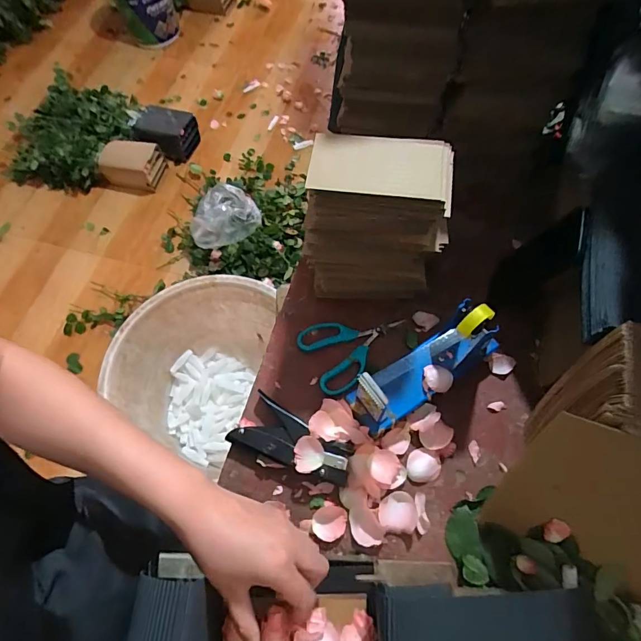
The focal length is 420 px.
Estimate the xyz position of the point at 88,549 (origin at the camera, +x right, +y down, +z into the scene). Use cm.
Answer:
(-19.9, 19.7, 36.4)

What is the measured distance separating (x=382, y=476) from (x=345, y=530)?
7.5 cm

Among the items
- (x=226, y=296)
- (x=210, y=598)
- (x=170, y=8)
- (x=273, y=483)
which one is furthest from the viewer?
(x=170, y=8)

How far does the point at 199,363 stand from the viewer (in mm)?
1378

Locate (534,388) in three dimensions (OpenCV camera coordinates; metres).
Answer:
(0.281, 0.090, 0.558)

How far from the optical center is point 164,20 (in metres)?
2.039

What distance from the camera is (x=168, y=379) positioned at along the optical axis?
1.371m

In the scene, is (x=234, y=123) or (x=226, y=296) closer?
(x=226, y=296)

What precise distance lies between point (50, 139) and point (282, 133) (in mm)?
1003

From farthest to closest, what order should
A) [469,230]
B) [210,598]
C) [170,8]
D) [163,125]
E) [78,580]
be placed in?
[170,8] > [163,125] > [469,230] > [210,598] > [78,580]

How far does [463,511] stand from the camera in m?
0.492

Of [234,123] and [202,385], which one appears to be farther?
[234,123]

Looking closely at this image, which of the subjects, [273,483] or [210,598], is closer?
[210,598]

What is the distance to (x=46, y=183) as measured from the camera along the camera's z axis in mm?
1881

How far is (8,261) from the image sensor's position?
1.767m

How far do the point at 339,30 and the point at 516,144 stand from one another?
2.026 metres

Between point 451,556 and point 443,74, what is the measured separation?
63.5cm

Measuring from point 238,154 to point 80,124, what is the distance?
675 millimetres

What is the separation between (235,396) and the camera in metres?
1.352

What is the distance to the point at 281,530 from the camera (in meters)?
0.375

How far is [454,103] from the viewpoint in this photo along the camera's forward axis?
0.625m

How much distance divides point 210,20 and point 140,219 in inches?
48.08

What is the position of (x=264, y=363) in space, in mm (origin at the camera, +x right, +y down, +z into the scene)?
(-79, 60, 593)
